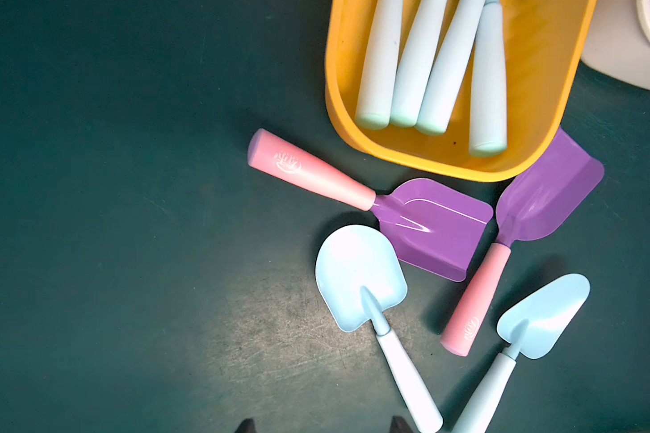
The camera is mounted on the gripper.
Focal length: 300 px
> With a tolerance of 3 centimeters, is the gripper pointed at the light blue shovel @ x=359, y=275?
No
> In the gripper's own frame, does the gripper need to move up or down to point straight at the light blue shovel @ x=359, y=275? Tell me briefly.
Go down.
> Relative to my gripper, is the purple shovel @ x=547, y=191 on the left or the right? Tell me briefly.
Right, no doubt.
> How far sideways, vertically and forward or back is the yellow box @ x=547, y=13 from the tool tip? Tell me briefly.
It's 15.9 centimeters right, 12.9 centimeters up and 19.8 centimeters forward.
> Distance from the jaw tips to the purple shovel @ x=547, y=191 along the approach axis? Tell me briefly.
About 20.7 centimeters.
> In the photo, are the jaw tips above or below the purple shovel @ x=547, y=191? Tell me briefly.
The jaw tips appear below the purple shovel @ x=547, y=191 in the photo.
